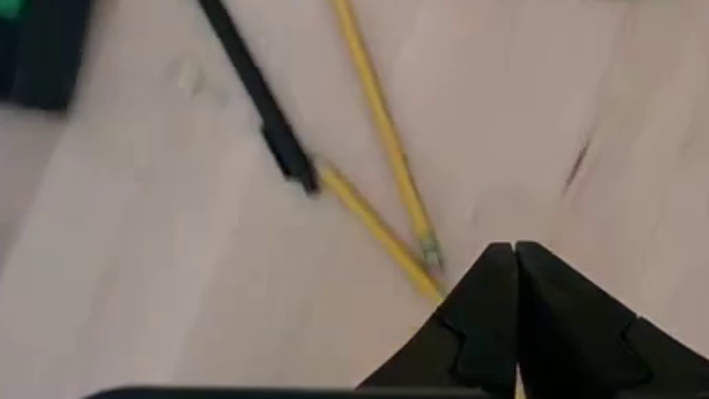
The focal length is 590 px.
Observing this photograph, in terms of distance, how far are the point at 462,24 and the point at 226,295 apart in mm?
171

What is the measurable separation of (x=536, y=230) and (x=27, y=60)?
0.837 feet

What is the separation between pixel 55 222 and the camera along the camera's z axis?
0.304 m

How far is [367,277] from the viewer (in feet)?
0.914

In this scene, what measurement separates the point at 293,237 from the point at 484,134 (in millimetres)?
103

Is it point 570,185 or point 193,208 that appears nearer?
point 570,185

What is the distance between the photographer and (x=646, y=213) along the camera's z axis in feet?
0.846

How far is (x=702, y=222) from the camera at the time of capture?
0.253m

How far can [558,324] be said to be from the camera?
7.1 centimetres

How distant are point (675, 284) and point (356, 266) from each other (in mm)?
150

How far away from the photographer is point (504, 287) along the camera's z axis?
0.083 m

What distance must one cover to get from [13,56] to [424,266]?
22.0cm

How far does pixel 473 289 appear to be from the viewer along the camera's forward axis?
81 millimetres

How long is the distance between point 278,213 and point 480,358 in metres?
0.228

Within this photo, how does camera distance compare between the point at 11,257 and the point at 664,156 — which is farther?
the point at 11,257

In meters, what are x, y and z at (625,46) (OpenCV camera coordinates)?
(0.129, -0.073, 0.261)

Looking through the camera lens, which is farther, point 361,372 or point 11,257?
point 11,257

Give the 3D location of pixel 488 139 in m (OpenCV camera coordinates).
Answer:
(0.063, -0.028, 0.271)

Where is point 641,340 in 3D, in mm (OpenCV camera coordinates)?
(32, 16, 63)

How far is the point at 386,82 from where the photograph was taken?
27.9 cm

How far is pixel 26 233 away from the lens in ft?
1.004
